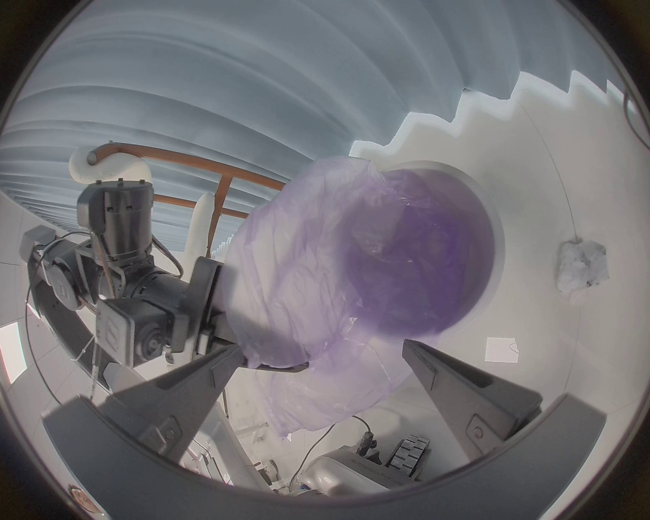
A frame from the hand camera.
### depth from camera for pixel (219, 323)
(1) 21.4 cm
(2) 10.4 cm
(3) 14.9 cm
2

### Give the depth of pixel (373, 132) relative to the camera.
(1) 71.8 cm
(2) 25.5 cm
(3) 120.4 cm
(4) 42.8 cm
4

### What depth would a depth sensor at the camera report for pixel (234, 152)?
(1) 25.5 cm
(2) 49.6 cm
2

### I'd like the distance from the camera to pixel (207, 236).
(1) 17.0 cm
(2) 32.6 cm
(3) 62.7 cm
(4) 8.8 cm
2

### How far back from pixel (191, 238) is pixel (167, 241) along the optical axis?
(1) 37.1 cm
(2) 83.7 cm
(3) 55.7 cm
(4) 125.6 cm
4

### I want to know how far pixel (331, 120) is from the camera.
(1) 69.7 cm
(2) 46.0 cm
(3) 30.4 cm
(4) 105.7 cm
2

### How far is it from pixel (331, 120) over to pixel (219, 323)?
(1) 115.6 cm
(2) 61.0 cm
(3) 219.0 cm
2

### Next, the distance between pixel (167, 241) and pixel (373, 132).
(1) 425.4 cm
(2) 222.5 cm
2

